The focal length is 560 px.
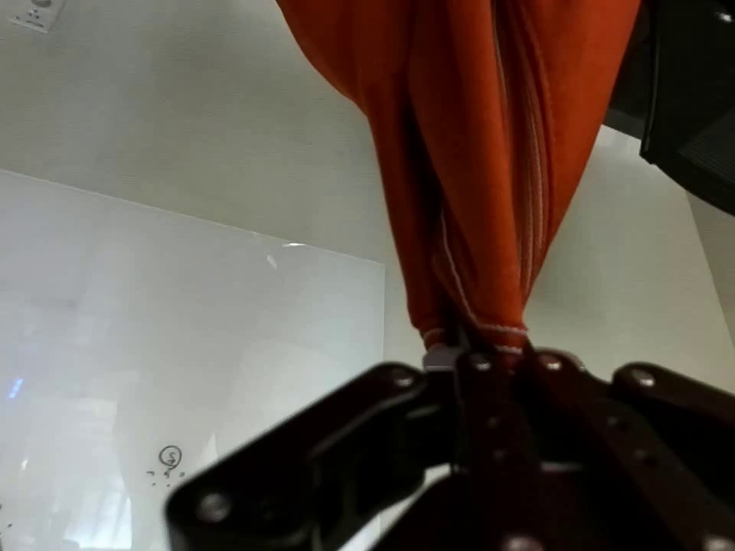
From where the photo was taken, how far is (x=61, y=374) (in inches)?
34.72

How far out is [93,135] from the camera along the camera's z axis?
1.10m

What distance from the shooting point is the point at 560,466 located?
98 mm

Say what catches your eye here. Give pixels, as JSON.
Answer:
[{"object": "orange-red fabric cloth", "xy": [473, 154]}]

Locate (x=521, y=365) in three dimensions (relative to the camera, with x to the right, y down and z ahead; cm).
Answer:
(3.6, 2.1, 13.0)

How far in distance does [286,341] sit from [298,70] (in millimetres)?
728

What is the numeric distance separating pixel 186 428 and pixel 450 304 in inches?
33.82

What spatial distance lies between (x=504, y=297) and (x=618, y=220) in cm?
166.1

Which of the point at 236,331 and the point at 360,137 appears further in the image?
the point at 360,137

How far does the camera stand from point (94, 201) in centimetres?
103.6

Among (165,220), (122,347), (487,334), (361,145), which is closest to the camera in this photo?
(487,334)

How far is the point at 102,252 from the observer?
998 millimetres

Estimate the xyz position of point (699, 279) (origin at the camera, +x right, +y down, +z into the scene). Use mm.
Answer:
(995, 13, 1666)

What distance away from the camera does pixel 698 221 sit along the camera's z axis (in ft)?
5.80

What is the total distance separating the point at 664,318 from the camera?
152.1 centimetres

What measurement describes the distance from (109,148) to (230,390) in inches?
20.94

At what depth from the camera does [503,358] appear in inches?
5.29

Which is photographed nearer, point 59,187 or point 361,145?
point 59,187
